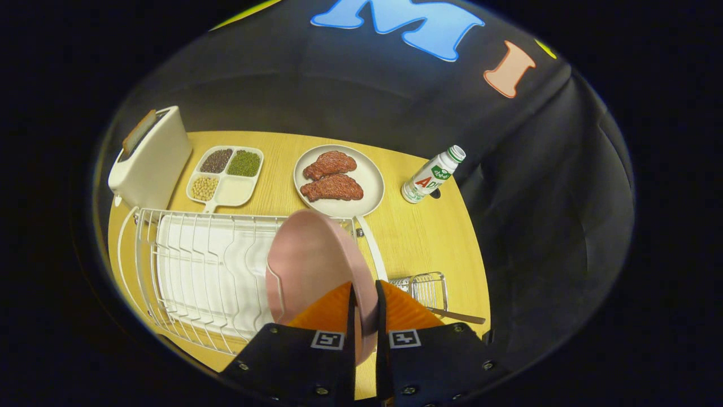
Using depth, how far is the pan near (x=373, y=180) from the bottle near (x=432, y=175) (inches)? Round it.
6 inches
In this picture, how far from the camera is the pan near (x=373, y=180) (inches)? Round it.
17 inches
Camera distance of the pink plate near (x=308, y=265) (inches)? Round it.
8 inches
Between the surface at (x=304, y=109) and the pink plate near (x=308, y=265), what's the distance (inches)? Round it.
17 inches
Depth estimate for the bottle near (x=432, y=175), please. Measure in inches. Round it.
15 inches
